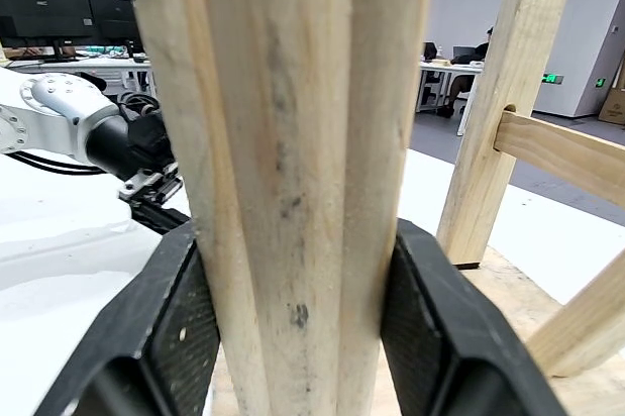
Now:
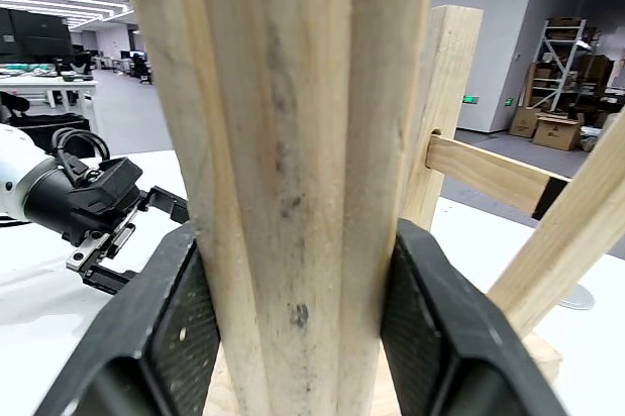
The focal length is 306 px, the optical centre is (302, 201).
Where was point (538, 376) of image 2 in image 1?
on the gripper
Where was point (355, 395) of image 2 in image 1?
on the gripper
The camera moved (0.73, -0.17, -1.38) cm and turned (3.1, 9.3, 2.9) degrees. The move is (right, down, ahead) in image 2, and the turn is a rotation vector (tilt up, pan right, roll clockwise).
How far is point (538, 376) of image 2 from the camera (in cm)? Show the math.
Same point in image 1: it moves with the camera, so can't triangulate
Depth: about 5.1 cm
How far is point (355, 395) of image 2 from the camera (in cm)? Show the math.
Same point in image 1: it moves with the camera, so can't triangulate
Depth: about 9.4 cm
